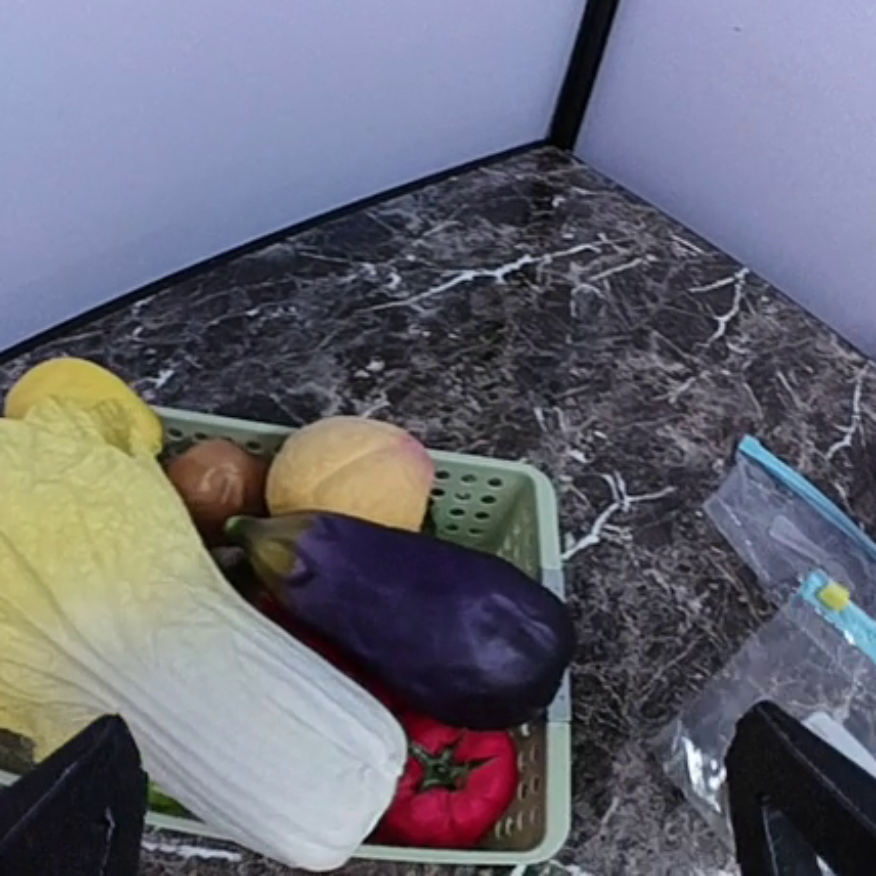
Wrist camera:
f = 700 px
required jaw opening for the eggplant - 2.3 inches
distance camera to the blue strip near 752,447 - 20.5 inches
